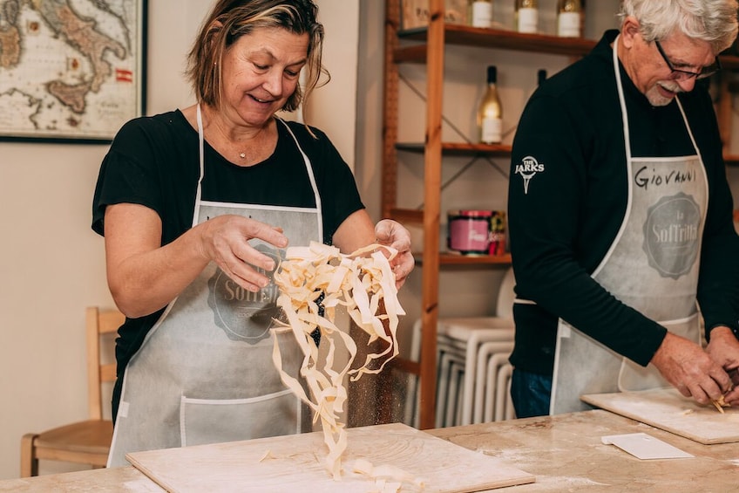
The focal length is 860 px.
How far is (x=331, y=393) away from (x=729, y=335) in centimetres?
113

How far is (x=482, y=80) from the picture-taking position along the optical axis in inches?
143

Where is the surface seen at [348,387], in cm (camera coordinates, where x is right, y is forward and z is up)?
(-6, 223, -36)

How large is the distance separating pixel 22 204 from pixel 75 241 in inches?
8.1

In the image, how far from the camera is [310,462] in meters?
1.39

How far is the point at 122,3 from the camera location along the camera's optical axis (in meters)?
2.85

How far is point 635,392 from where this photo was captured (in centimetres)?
204

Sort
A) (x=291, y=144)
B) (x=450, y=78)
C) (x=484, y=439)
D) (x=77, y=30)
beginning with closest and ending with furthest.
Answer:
(x=484, y=439) < (x=291, y=144) < (x=77, y=30) < (x=450, y=78)

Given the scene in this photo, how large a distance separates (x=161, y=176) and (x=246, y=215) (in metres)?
0.19

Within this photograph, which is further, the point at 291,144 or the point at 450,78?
the point at 450,78

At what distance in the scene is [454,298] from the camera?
12.1ft

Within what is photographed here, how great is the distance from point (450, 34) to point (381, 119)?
0.45m

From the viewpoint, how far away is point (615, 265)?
2.02 meters

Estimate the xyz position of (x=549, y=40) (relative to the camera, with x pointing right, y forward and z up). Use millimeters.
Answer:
(713, 3412, 815)

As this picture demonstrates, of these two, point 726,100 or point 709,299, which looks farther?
point 726,100

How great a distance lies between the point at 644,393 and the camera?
2012 mm

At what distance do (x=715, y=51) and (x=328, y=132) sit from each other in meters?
1.41

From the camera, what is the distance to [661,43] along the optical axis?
195 centimetres

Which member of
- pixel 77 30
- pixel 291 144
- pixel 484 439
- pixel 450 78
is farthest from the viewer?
pixel 450 78

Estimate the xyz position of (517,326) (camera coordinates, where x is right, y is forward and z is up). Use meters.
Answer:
(0.36, 2.11, -0.20)

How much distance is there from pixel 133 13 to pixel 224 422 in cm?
169

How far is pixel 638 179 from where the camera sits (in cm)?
201

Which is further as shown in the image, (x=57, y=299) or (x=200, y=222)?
(x=57, y=299)
